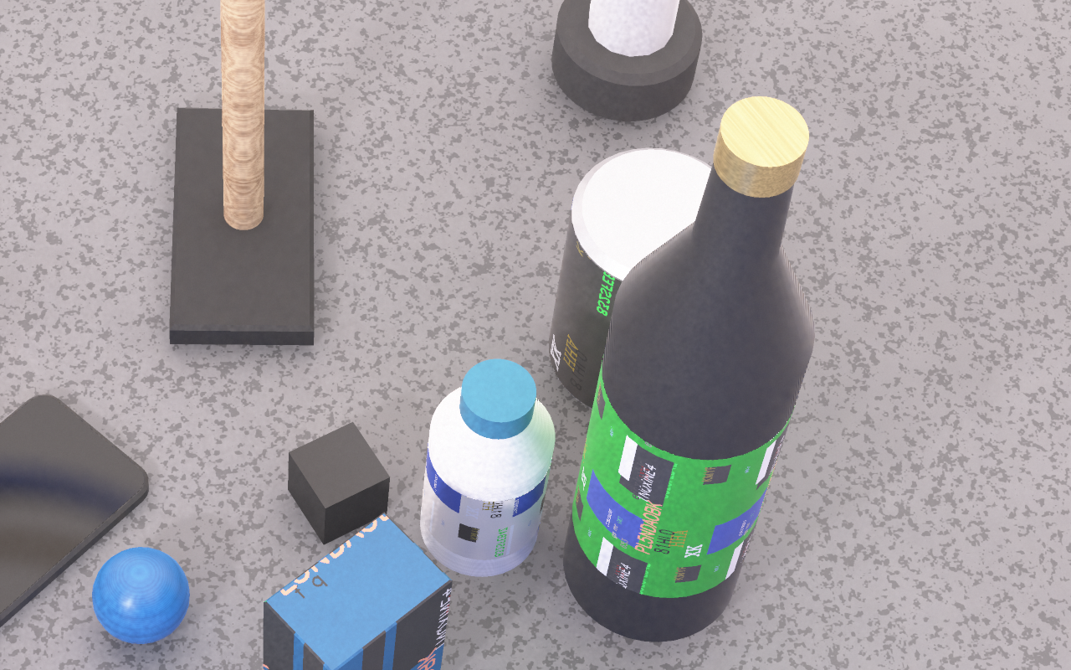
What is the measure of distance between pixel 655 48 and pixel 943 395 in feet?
0.704

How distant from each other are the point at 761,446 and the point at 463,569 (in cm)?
18.0

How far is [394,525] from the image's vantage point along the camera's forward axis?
100.4 centimetres

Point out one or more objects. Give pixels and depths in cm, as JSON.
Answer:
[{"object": "cube", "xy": [338, 482], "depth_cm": 108.5}]

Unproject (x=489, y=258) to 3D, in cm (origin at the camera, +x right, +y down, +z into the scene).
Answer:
(-2.1, -3.6, 119.5)

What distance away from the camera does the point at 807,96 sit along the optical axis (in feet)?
4.156

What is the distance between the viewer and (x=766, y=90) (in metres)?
1.266

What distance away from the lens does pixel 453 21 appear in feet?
4.176

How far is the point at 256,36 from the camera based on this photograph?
1064 mm

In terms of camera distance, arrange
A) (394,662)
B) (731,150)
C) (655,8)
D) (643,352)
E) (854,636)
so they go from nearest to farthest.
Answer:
1. (731,150)
2. (643,352)
3. (394,662)
4. (854,636)
5. (655,8)

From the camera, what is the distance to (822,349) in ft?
3.883

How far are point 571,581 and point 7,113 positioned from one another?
1.175 ft

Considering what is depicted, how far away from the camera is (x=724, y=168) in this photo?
0.867 metres

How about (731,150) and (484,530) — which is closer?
(731,150)

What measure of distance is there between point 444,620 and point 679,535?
99 mm

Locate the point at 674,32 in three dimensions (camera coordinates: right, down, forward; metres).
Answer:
(0.067, -0.145, 1.236)

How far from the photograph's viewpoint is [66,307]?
1159 mm

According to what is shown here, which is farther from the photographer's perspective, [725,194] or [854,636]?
[854,636]
